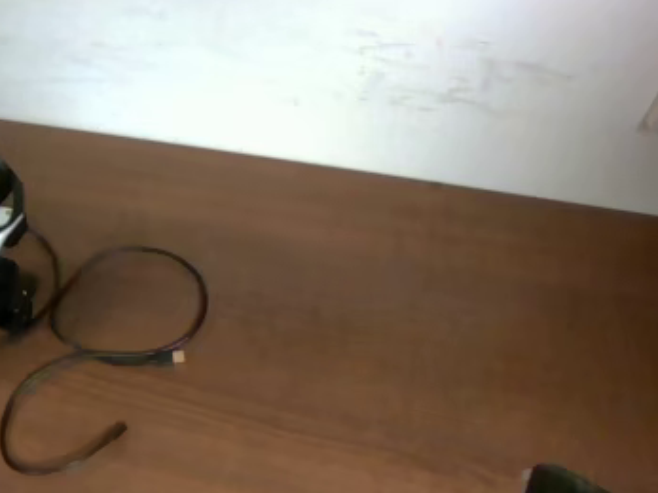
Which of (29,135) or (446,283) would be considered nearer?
(446,283)

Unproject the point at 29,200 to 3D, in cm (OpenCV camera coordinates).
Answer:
(-40.7, -6.4, 78.6)

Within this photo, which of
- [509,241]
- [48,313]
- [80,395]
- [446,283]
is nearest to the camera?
[80,395]

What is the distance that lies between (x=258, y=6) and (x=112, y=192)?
1.016 feet

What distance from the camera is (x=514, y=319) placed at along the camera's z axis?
29.74 inches

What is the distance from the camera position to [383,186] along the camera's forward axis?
88.1 centimetres

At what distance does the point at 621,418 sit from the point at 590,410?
30mm

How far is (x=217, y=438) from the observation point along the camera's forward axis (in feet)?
1.980

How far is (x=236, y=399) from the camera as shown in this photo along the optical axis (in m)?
0.636

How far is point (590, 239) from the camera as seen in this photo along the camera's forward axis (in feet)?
2.815

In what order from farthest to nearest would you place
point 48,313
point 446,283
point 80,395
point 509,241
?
point 509,241
point 446,283
point 48,313
point 80,395

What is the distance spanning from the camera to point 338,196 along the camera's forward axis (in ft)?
2.818

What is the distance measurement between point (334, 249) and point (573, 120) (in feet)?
1.073

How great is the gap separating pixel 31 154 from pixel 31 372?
37.0cm

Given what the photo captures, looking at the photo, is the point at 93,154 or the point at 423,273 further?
the point at 93,154

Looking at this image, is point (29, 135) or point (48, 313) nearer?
point (48, 313)

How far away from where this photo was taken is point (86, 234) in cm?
76.0

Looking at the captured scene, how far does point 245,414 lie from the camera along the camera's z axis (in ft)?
2.052

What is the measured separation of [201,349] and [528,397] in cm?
35.1

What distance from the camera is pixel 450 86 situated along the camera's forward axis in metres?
0.788

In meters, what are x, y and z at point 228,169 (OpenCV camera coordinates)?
(-0.145, -0.109, 0.870)

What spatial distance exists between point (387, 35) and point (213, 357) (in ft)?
1.387

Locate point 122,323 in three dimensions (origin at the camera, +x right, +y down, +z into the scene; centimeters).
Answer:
(-23.7, 8.8, 67.8)
